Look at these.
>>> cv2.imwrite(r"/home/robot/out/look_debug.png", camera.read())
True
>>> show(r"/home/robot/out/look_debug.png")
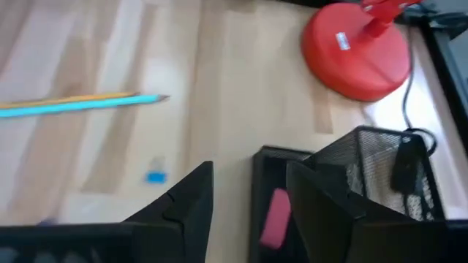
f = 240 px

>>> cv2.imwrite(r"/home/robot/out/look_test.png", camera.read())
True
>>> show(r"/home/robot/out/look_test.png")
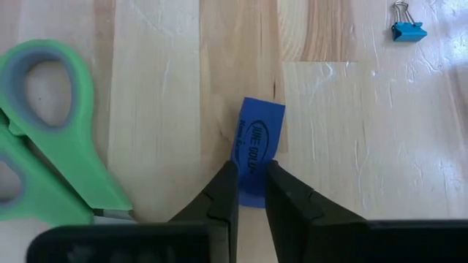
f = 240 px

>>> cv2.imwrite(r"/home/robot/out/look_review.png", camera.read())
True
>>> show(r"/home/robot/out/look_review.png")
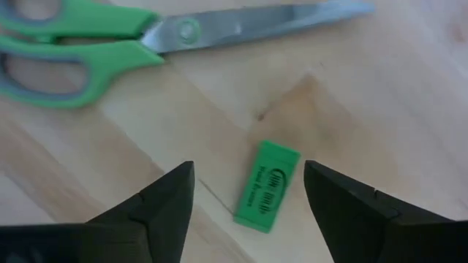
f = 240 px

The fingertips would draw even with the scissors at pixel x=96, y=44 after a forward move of 3.7 cm.
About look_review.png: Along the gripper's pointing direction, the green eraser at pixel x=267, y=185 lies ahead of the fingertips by 0.9 cm.
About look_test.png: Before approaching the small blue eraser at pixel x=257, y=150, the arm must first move 0.1 cm left and 1.3 cm up.
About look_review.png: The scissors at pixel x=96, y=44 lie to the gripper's left.
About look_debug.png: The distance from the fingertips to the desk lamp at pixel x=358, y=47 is 26.9 cm.
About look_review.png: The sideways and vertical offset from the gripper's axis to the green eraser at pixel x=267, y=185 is 0.6 cm right and 1.4 cm down.
